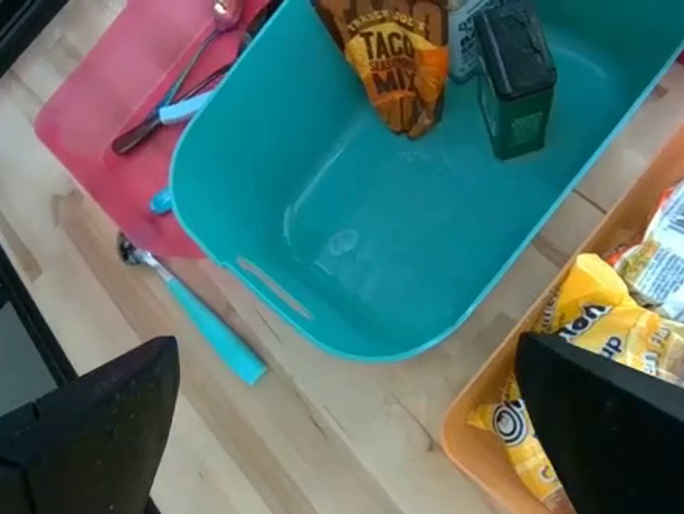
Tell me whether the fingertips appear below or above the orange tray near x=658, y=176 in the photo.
below
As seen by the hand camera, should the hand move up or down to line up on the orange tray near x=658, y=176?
up
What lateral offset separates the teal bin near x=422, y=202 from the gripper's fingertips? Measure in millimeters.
right 66 mm
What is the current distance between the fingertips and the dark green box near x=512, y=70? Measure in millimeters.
approx. 229 mm
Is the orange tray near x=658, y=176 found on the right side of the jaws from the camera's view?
yes
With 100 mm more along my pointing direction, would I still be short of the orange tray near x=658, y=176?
yes
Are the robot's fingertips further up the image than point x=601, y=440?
yes
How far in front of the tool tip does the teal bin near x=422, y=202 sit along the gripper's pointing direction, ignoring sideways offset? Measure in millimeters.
approx. 254 mm
